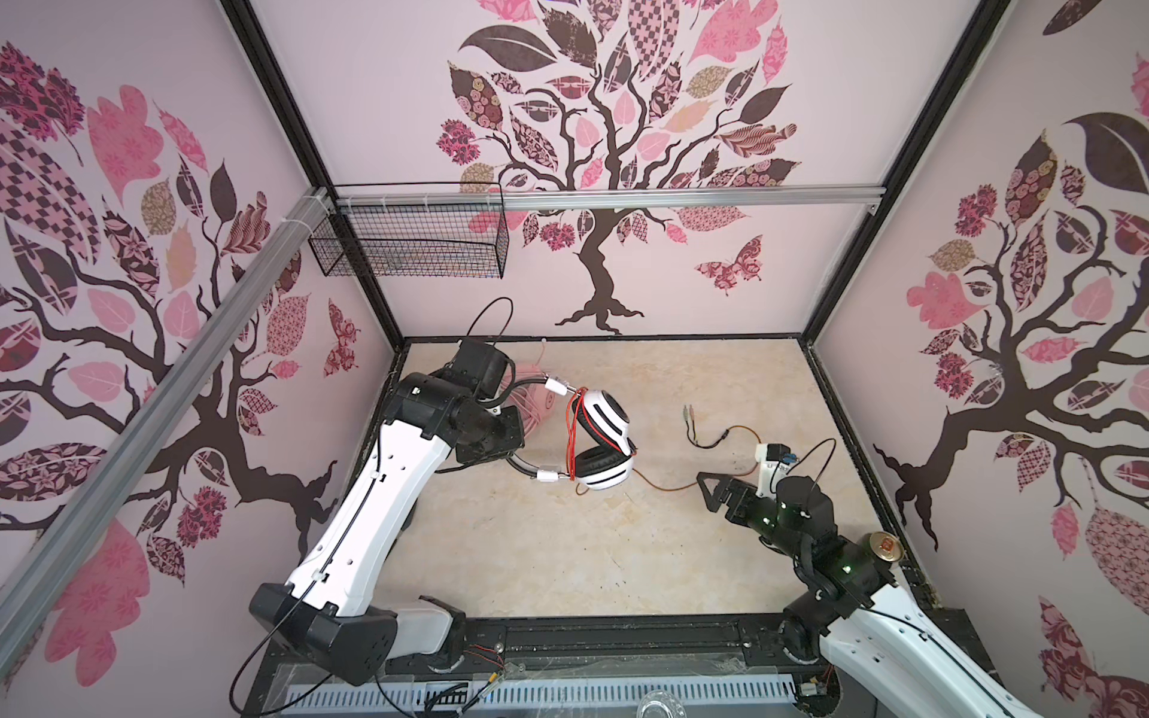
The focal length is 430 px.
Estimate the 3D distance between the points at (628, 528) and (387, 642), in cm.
52.9
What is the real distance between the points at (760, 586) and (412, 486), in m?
0.693
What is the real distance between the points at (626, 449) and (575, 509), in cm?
33.4
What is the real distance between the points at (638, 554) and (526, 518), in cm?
24.0
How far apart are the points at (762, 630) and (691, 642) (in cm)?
12.7
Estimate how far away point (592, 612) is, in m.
0.789
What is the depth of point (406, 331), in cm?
127.9
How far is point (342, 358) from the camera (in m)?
1.004
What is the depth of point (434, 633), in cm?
61.4
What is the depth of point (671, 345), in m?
1.215
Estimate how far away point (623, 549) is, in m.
0.869
